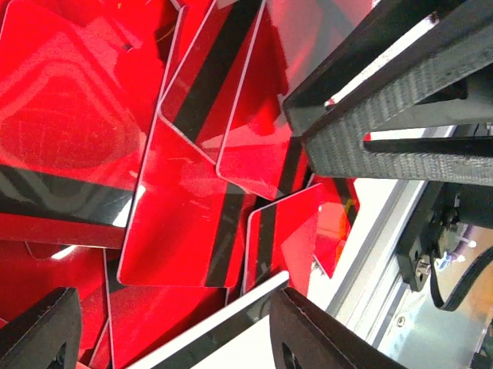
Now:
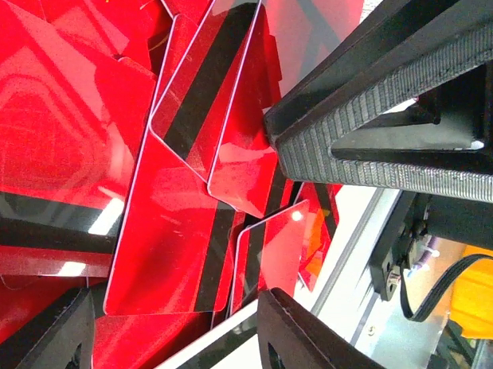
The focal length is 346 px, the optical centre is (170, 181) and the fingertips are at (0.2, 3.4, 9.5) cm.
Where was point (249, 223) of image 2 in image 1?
[260, 204]
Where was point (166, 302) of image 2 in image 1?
[177, 276]
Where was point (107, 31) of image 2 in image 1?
[117, 27]
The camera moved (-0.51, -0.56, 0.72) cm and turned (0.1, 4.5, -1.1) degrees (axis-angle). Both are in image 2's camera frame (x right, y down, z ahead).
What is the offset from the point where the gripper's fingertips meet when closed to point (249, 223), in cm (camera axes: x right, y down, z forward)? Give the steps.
Same point in image 1: (260, 204)
Lens distortion: small
Corrected for the turn = (260, 204) rotated by (-0.1, -4.5, 1.1) degrees = (231, 206)
Disparity in x = 231 - 249 = -18 px
Pixels from centre = 231 - 170 = 61 px
Depth = (focal length × move right - pixels from centre × move ahead) / disparity = (346 × (-0.51) - 61 × 0.72) / (-18) = (-176.46 - 43.92) / (-18) = -220.38 / (-18) = 12.2 cm
Right of the camera = (x - centre x) × depth / focal length = (249 - 170) × 12.2 / 346 = 2.8 cm
Down from the camera = (y - centre y) × depth / focal length = (223 - 181) × 12.2 / 346 = 1.5 cm
From the fingertips = (right, down, depth) - fingertips = (2.8, 1.5, 12.2) - (0.2, 3.4, 9.5) = (2.6, -1.9, 2.7) cm
Between the fingers? no
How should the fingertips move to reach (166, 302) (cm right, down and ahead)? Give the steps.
Same point in image 1: (177, 276)
Lens distortion: small
Corrected for the turn = (177, 276) rotated by (-0.1, -4.5, 1.1) degrees = (148, 277)
Disparity in y = 277 - 302 = -25 px
Pixels from centre = 277 - 181 = 96 px
Depth = (focal length × move down - pixels from centre × move ahead) / disparity = (346 × (-0.56) - 96 × 0.72) / (-25) = (-193.76 - 69.12) / (-25) = -262.88 / (-25) = 10.5 cm
Right of the camera = (x - centre x) × depth / focal length = (166 - 170) × 10.5 / 346 = -0.1 cm
Down from the camera = (y - centre y) × depth / focal length = (302 - 181) × 10.5 / 346 = 3.7 cm
From the fingertips = (right, down, depth) - fingertips = (-0.1, 3.7, 10.5) - (0.2, 3.4, 9.5) = (-0.3, 0.3, 1.0) cm
Between the fingers? maybe
